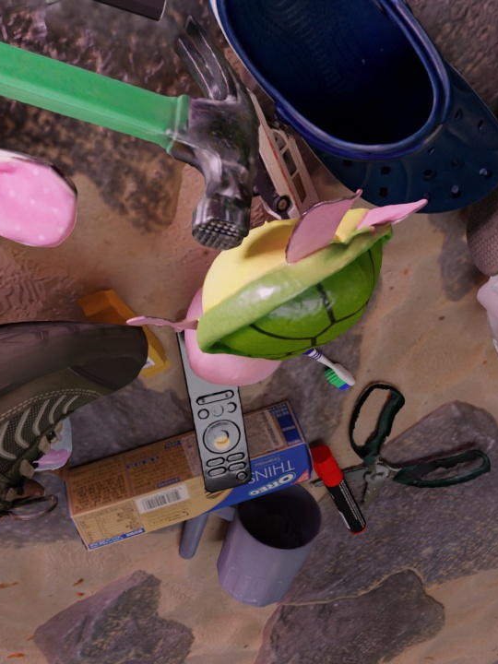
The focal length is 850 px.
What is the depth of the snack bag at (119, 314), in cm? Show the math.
Opposite edges: (90, 294), (162, 371)
Actual size across the view ≈ 7.8 cm
Apparent size = sqrt((162 - 90)^2 + (371 - 294)^2) = 105 px
Depth = focal length * actual size / apparent size = 850 * 7.8 / 105 = 63.1 cm
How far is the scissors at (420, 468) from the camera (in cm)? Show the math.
Opposite edges: (341, 470), (490, 470)
Actual size across the view ≈ 14.8 cm
Apparent size = 490 - 341 = 149 px
Depth = focal length * actual size / apparent size = 850 * 14.8 / 149 = 84.4 cm
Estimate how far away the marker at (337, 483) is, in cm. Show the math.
Opposite edges: (314, 445), (361, 533)
Actual size across the view ≈ 9.9 cm
Apparent size = sqrt((361 - 314)^2 + (533 - 445)^2) = 100 px
Depth = focal length * actual size / apparent size = 850 * 9.9 / 100 = 84.2 cm
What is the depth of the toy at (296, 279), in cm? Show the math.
Opposite edges: (195, 374), (426, 202)
Actual size across the view ≈ 18.2 cm
Apparent size = sqrt((426 - 195)^2 + (374 - 202)^2) = 288 px
Depth = focal length * actual size / apparent size = 850 * 18.2 / 288 = 53.7 cm
